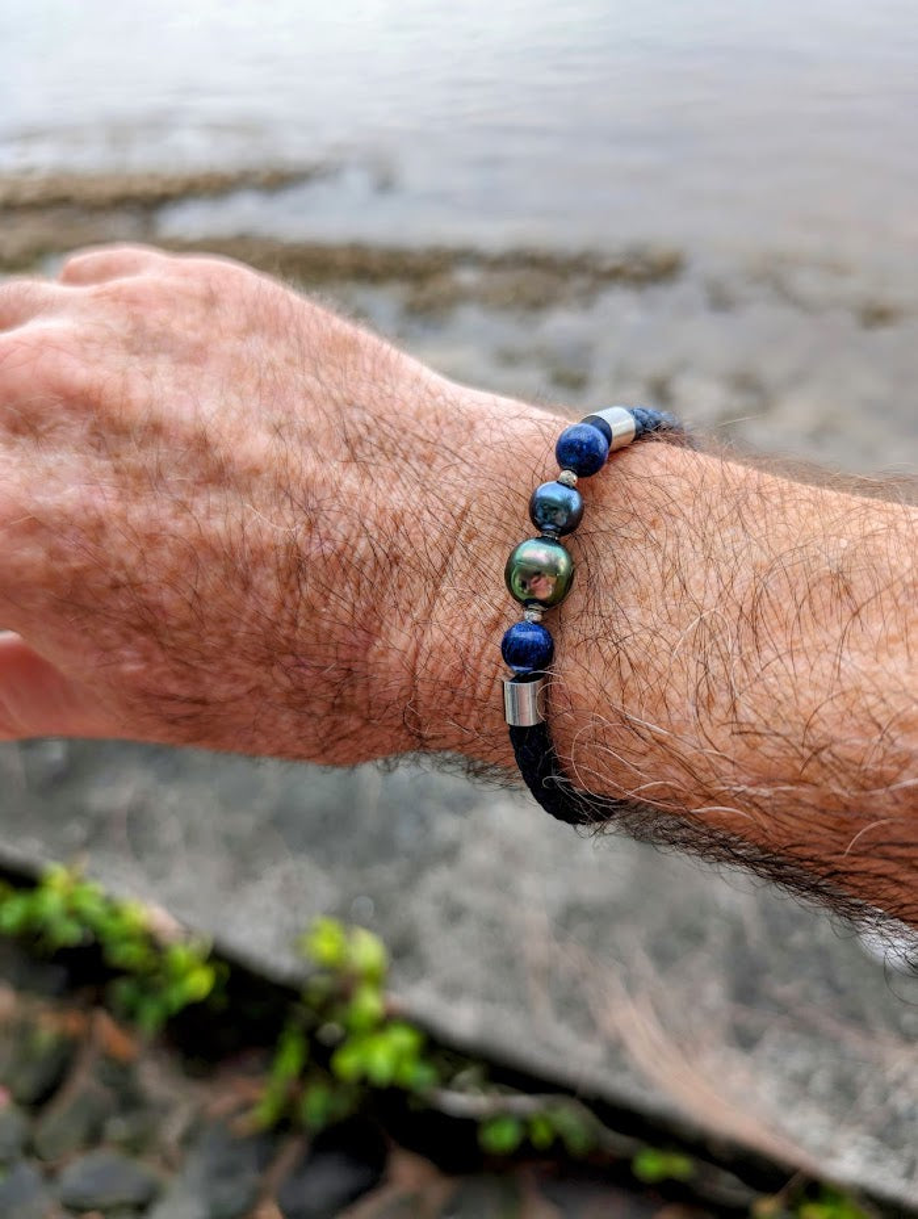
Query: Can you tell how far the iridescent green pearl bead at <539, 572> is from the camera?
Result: The iridescent green pearl bead at <539, 572> sits about 24.6 cm away.
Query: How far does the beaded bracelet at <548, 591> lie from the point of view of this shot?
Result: 24.7 cm.
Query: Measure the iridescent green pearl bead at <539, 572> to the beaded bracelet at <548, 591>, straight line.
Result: Straight line: 0.3 cm.
